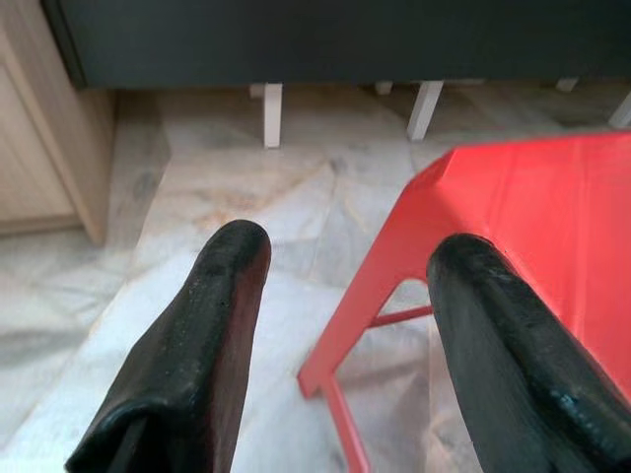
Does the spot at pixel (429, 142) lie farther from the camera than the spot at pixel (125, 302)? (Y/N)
Y
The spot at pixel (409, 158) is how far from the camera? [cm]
103.6 cm from the camera.
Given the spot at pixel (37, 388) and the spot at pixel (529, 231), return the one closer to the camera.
That would be the spot at pixel (529, 231).
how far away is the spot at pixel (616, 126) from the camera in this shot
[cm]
The depth is 127.8 cm.
